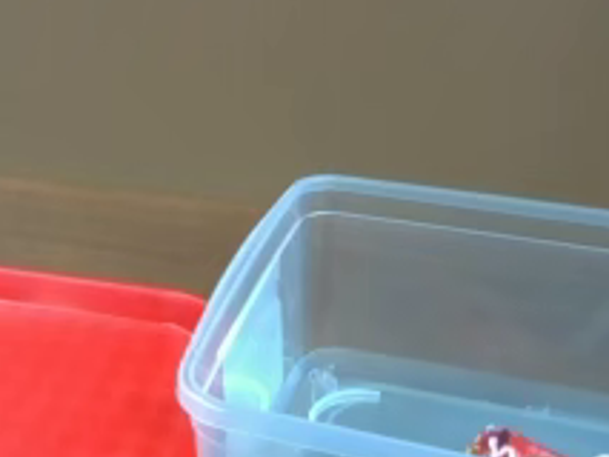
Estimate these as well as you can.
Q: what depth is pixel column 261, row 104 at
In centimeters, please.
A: 61.1
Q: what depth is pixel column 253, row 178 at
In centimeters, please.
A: 63.4
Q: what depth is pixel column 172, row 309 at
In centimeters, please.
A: 47.8
